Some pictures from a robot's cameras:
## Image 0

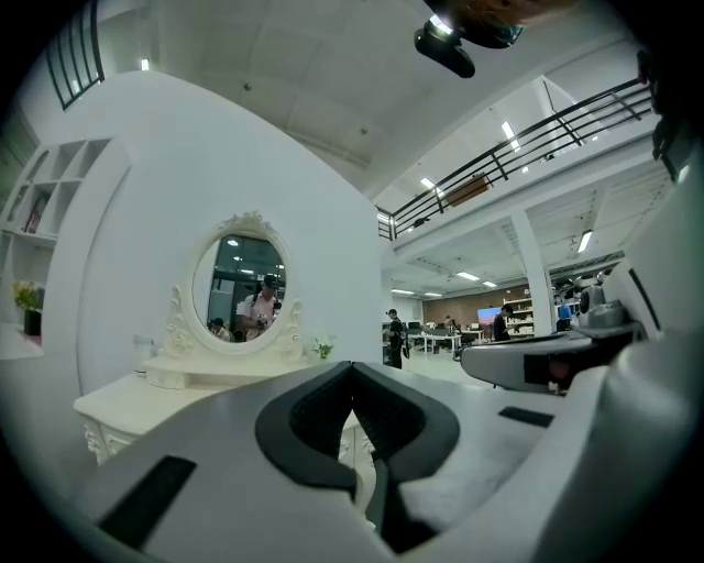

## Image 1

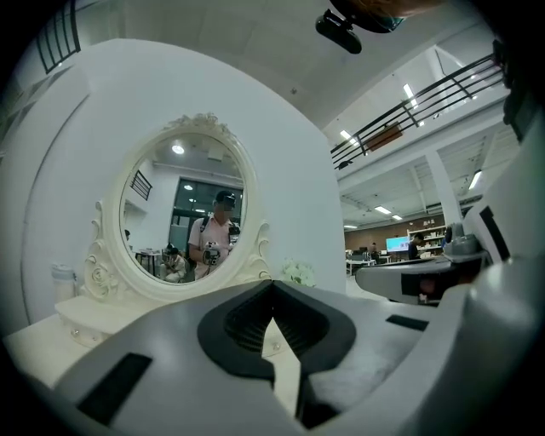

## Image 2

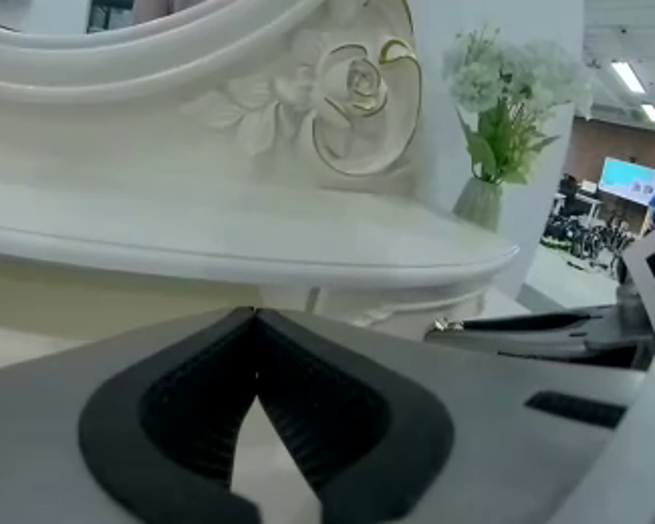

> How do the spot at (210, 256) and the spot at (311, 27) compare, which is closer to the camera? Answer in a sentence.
It looks like the spot at (210, 256) is nearer.
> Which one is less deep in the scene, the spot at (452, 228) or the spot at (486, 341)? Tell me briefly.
The spot at (486, 341), it seems.
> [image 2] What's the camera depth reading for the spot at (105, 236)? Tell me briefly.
Depth: 0.11 meters.
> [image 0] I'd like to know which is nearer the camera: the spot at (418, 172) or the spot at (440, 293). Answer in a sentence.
The nearer one is the spot at (418, 172).
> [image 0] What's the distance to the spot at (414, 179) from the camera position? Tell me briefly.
Looks like 4.68 meters.
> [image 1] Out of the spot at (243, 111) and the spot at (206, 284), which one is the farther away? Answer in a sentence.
The spot at (243, 111) is further away.
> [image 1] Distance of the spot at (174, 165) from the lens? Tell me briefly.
Around 0.42 meters.
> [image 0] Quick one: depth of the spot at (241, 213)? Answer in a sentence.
I'd estimate 0.79 meters.
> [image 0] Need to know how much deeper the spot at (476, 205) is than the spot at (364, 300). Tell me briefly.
1.13 meters farther.
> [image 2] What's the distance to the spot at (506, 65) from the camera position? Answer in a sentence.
The depth is 0.21 meters.
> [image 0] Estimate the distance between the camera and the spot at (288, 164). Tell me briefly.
Estimated at 1.03 meters.
